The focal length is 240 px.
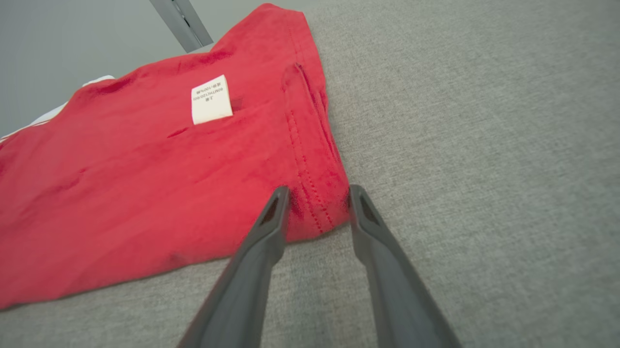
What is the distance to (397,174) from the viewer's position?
0.116 meters

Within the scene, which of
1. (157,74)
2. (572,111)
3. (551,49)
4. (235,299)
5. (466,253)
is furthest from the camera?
(157,74)

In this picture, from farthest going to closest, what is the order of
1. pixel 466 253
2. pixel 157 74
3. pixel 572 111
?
1. pixel 157 74
2. pixel 572 111
3. pixel 466 253

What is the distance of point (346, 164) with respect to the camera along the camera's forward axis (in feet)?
0.415

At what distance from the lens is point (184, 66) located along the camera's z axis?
24.5cm

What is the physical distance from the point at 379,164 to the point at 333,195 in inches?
1.20

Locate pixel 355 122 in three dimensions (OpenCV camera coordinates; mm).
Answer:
(27, -30, 141)

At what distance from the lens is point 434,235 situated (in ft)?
0.322

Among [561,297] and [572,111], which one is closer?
[561,297]

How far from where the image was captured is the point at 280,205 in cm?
9.8

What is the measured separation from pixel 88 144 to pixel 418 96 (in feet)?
0.883

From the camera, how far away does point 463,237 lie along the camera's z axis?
0.095m

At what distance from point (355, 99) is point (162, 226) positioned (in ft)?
0.444

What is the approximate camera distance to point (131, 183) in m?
0.157

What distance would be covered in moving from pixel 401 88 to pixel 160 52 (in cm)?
63.9

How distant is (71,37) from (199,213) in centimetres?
69.2

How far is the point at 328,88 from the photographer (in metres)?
0.165

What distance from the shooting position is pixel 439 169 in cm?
11.3

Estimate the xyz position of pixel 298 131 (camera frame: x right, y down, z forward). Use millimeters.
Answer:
(-6, -23, 130)

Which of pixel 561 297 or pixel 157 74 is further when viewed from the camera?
pixel 157 74

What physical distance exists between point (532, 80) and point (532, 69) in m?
0.011

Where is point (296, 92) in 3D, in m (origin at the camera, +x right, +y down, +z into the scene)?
(-0.008, -0.050, 0.146)

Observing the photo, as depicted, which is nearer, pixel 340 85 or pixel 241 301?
pixel 241 301
